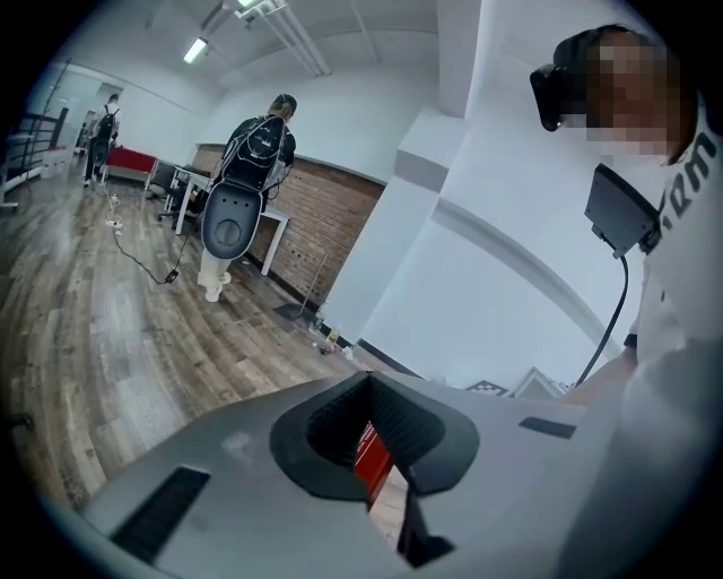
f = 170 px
> Tell me how far into the scene the backpack @ [254, 147] sits, measured from the camera. Round it.
68 centimeters.
> Does the point at [473, 316] fall at a range of less than 90 centimeters from the camera? Return a boolean.
False
> How far is the point at [348, 296] from where the picture was taken? Round it.
140 centimeters.
> Please tell me the depth of the point at [393, 259] as seen from the camera. Round it.
128 centimeters.
> Depth estimate for the point at [428, 316], please. Round it.
140 centimeters.
